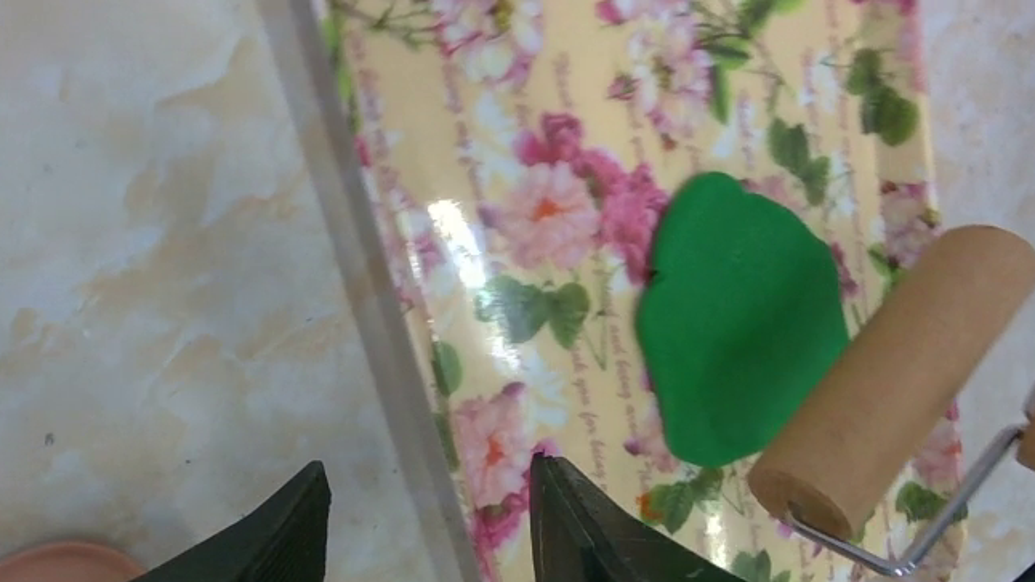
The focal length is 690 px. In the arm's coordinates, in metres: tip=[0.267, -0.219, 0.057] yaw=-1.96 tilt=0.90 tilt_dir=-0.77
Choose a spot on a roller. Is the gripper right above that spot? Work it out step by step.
Roller: at (830, 464)
Going straight down, the gripper lands at: (374, 448)
Error right in the image ≈ 0.104 m
Error up in the image ≈ -0.003 m
Image right, in the arm's axes = (cos(yaw), sin(yaw)) = (cos(-1.96), sin(-1.96)) = (-0.379, -0.925)
Image up, in the arm's axes = (-sin(yaw), cos(yaw)) = (0.925, -0.379)
Move = error right * image right + error up * image up = 0.104 * (-0.379, -0.925) + (-0.003) * (0.925, -0.379) = (-0.042, -0.095) m
Target = tip + move = (0.267, -0.219) + (-0.042, -0.095) = (0.225, -0.314) m
Distance to move = sqrt((-0.042)^2 + (-0.095)^2) = 0.104 m
Lined up (within 0.02 m)? 0.104 >= 0.02, so no
